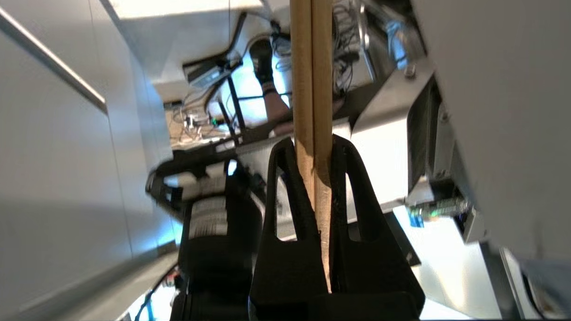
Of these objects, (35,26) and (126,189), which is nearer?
(35,26)

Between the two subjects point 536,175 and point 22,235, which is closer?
point 536,175

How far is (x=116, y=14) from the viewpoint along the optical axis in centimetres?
97.7

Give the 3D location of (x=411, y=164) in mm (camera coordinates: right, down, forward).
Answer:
(127, 4, 311)

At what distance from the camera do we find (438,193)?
0.370m

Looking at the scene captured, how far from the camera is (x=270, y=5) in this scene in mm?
715

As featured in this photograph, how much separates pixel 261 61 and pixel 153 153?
24.28 inches

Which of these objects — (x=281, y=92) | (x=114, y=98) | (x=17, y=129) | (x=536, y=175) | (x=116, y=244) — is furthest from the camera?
(x=281, y=92)

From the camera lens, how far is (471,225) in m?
0.388

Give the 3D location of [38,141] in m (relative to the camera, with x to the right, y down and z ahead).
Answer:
(-0.313, -0.024, 0.390)

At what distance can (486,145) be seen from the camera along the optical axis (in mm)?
123

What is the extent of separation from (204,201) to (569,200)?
0.889ft

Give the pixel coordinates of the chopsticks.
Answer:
[310,73]

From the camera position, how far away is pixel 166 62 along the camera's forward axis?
1288 millimetres

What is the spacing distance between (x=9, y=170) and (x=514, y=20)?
437mm

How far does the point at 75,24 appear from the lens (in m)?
0.611

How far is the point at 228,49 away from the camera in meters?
1.318

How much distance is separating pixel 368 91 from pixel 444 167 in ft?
0.400
